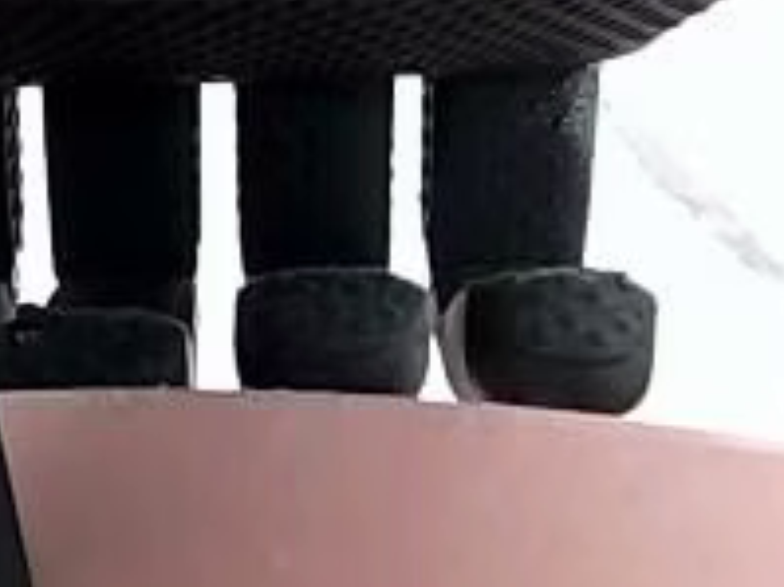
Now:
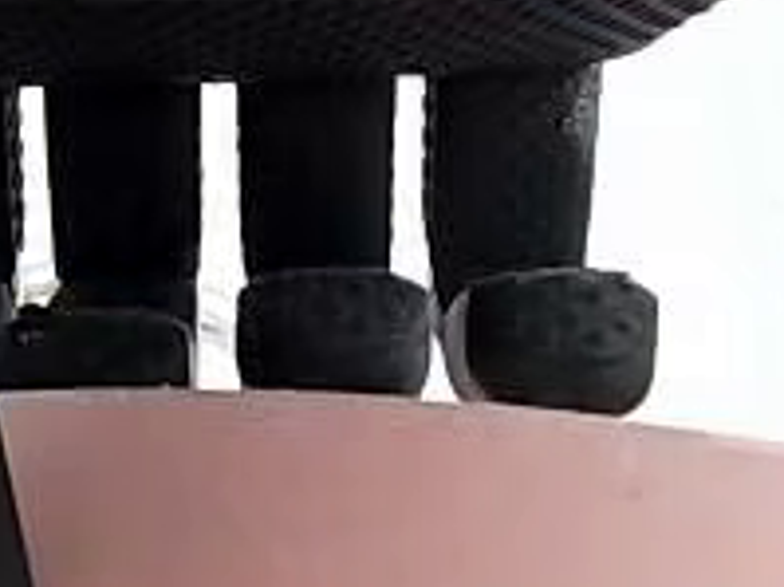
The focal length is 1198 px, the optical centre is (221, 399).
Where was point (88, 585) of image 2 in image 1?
moved
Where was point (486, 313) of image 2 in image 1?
on the gripper
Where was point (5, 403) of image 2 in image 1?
on the gripper
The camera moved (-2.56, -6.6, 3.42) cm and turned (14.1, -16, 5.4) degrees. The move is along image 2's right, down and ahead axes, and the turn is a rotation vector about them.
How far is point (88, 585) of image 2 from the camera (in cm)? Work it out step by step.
Same point in image 1: it moved, so can't triangulate
Depth: about 8.7 cm
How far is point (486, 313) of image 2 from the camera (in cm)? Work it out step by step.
Same point in image 1: it moves with the camera, so can't triangulate
Depth: about 12.3 cm
